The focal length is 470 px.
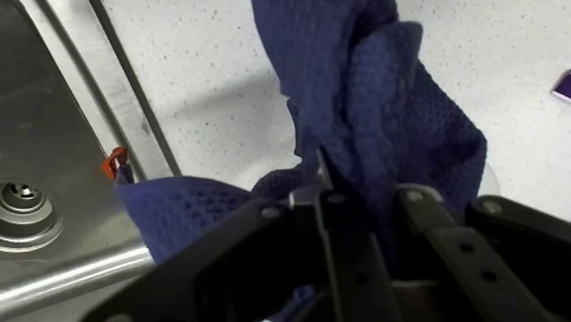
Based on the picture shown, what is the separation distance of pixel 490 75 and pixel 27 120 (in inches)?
16.37

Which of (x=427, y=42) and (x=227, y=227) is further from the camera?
(x=427, y=42)

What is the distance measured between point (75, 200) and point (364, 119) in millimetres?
390

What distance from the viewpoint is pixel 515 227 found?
0.387 ft

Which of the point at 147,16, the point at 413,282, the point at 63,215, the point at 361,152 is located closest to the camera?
the point at 413,282

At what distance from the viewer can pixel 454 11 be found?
40.5 cm

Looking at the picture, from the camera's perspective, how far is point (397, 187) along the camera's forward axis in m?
0.139

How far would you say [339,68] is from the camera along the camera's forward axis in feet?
0.424

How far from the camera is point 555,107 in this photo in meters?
0.498

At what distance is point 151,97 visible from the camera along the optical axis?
38.3 cm

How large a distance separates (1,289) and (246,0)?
0.416m

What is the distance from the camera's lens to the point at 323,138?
0.445 feet

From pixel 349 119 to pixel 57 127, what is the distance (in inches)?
13.06

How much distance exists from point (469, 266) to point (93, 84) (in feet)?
1.116

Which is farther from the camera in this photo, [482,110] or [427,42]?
[482,110]

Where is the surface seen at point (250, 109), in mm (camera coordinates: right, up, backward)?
(-31, 45, -408)

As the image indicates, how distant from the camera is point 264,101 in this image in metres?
0.406

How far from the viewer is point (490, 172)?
52.4 cm

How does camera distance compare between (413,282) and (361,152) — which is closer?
(413,282)

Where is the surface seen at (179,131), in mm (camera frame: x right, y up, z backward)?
(-93, 26, -406)

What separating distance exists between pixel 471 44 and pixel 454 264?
1.240 feet

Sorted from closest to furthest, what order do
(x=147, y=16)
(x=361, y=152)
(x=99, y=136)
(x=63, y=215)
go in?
(x=361, y=152), (x=147, y=16), (x=99, y=136), (x=63, y=215)

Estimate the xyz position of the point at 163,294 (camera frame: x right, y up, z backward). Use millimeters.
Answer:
(-24, -26, -94)
